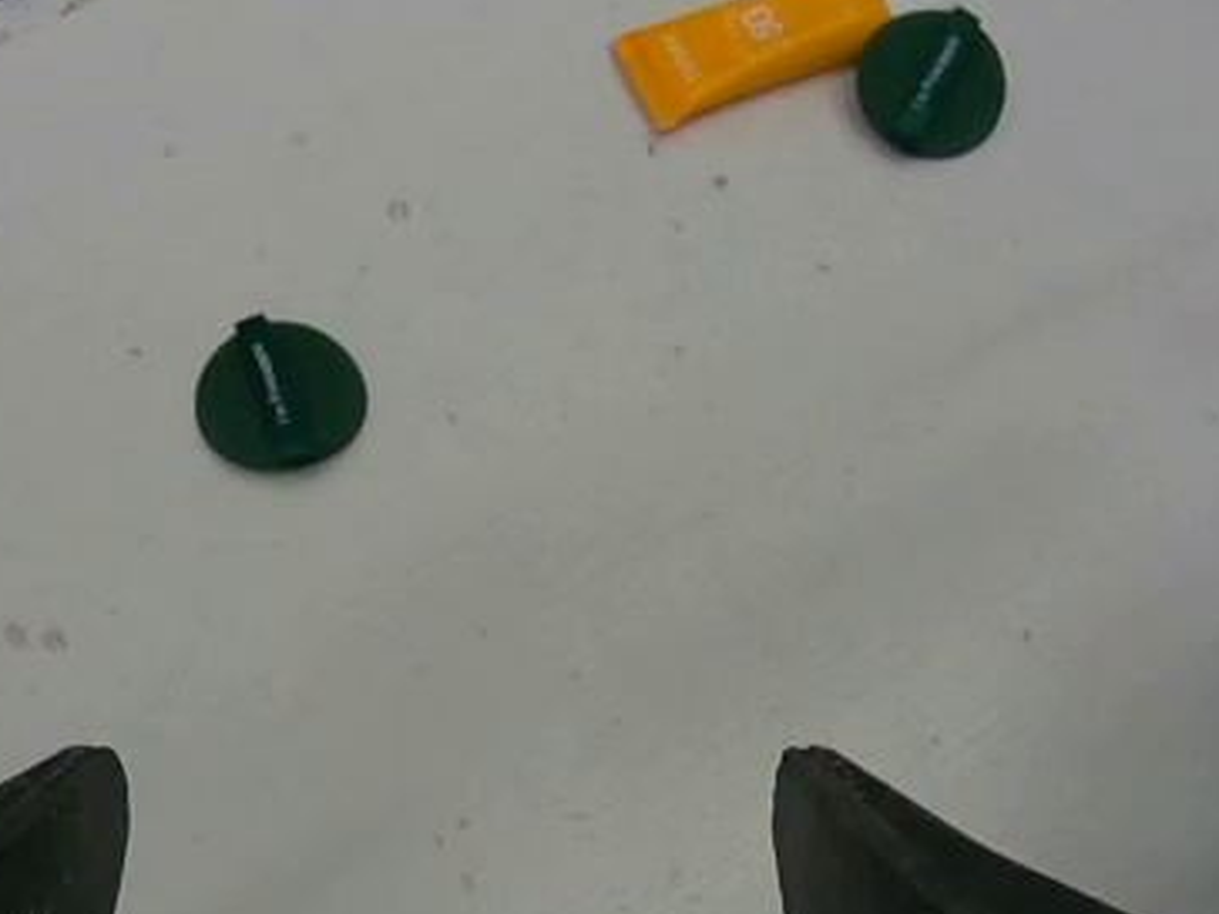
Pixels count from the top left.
If a banner gradually covered the image from the bottom up, which of the orange-and-white packet at (797, 28) or the dark green compact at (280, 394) would be hidden first? the dark green compact
After turning the printed photo 360 degrees, which side of the orange-and-white packet at (797, 28) is the dark green compact on, right or left? left
Scanning the image column by column from left to right, which do you reach first, the orange-and-white packet at (797, 28) or the dark green compact? the dark green compact
